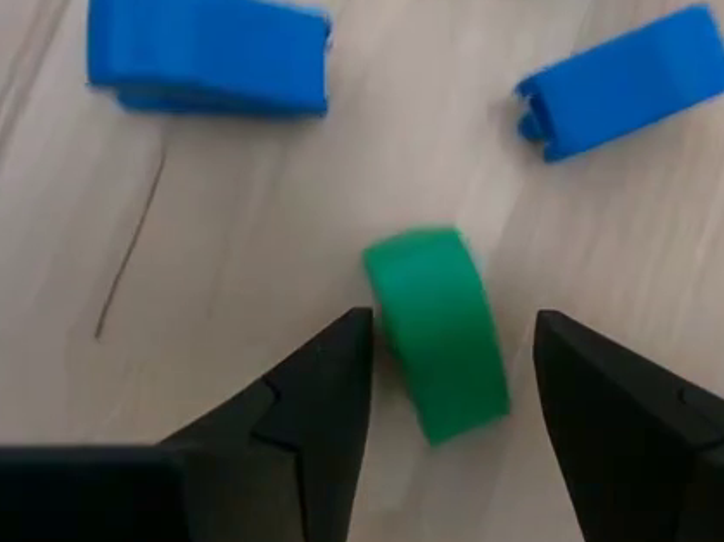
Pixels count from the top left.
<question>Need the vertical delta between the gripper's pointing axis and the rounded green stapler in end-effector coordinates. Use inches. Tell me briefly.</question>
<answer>Target offset 0.3 in up.</answer>
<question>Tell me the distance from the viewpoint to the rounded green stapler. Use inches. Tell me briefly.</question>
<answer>The camera is 3.8 in from the rounded green stapler.</answer>
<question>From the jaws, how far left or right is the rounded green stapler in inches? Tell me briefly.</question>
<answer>Estimate: 0.2 in to the left.</answer>
